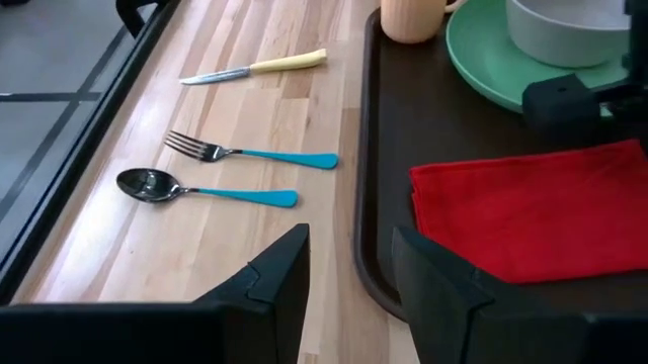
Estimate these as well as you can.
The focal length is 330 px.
Operator: What advance is still needed to bring the fingertips level with the tray at column 378, row 182?
Robot: Around 223 mm forward.
Operator: left or right to line up w/ the tray at column 378, row 182?
Robot: Right, no doubt.
